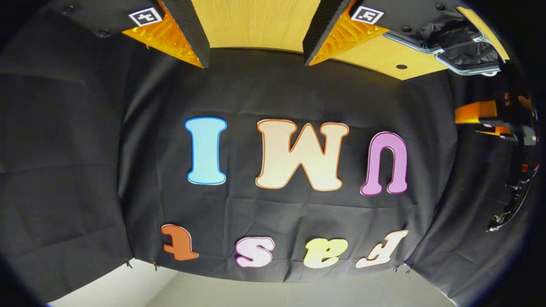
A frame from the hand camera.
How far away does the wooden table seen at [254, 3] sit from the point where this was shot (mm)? 392 millimeters.
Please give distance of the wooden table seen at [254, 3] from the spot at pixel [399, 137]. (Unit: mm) The distance is about 843 millimeters.
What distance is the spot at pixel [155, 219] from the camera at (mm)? Roughly 823 millimeters.
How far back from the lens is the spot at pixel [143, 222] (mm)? The camera is 815 millimeters from the spot at pixel [143, 222].
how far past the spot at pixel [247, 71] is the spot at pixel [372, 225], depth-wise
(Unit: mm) I'd say 131 millimeters.
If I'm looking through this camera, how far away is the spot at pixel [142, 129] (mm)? Roughly 756 millimeters from the viewpoint.
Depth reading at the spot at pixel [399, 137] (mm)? It's about 757 millimeters away.
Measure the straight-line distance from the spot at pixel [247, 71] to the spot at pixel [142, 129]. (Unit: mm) It comes to 585 millimeters.
